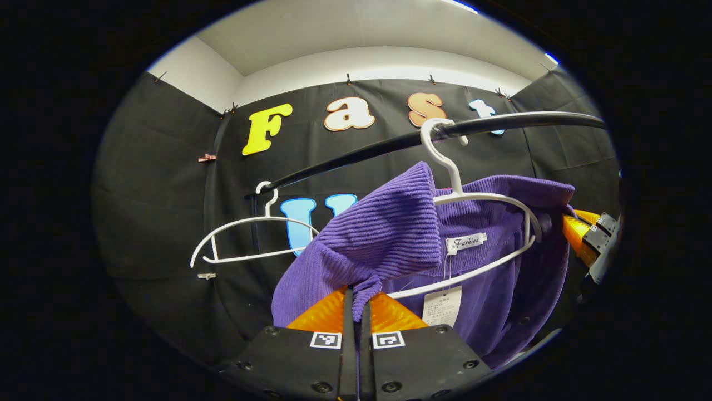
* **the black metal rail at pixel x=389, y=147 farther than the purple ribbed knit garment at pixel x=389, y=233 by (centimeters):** 7.3
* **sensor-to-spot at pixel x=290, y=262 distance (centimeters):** 66.1
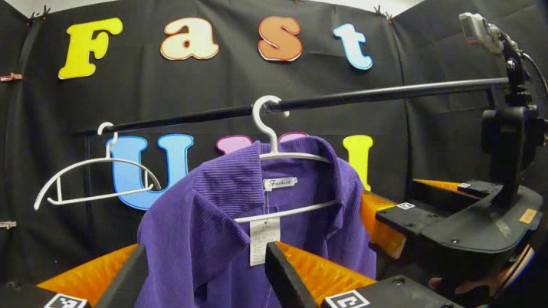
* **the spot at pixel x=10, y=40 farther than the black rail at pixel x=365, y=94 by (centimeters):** 19.5
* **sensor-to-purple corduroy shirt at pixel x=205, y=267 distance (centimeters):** 30.2
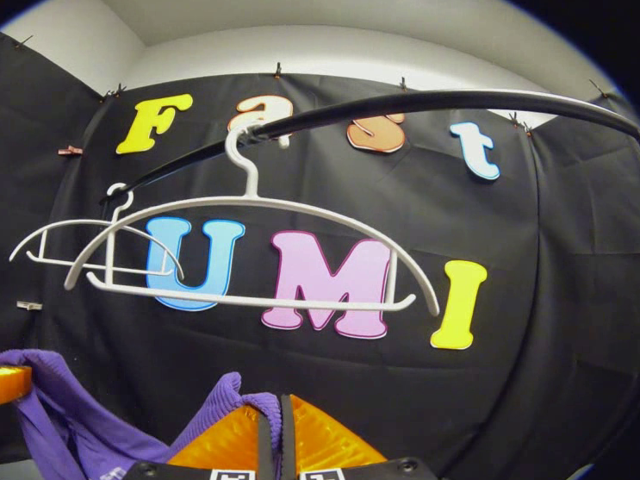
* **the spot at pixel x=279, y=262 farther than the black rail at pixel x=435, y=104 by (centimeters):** 58.5
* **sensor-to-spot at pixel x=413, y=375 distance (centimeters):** 65.0
